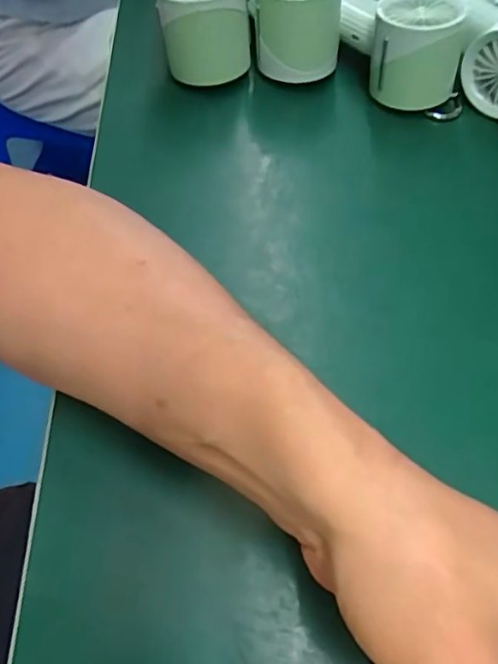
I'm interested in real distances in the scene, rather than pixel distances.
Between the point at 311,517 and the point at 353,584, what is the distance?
0.089 feet

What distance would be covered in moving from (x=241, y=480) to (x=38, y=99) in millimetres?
765

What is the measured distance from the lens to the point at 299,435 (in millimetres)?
198

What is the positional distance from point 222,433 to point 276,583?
84 millimetres

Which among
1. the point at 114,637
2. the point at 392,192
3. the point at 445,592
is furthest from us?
the point at 392,192

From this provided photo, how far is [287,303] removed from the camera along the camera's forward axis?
1.120 ft

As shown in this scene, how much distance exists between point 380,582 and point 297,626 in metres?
0.086

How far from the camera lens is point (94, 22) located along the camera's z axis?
708 millimetres

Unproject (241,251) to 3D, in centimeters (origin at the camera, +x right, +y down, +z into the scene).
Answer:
(-0.4, -5.0, 35.0)

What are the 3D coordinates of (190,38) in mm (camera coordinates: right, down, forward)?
(-40, -204, 386)

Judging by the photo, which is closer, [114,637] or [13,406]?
[114,637]

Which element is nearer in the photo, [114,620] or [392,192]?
[114,620]

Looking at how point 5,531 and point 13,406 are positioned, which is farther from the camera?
point 13,406

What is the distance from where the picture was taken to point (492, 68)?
39.0 centimetres

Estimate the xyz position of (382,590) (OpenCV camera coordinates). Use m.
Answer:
(0.042, 0.081, 0.172)

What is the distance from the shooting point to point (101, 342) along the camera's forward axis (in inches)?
9.28

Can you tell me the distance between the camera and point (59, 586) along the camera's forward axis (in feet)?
0.805

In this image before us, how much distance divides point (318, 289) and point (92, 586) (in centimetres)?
20.5

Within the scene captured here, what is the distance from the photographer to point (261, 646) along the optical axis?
236mm

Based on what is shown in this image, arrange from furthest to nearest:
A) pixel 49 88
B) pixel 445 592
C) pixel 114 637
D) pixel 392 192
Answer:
1. pixel 49 88
2. pixel 392 192
3. pixel 114 637
4. pixel 445 592

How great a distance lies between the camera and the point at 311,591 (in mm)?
249

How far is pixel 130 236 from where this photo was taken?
0.858 ft

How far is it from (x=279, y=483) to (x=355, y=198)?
0.768 feet
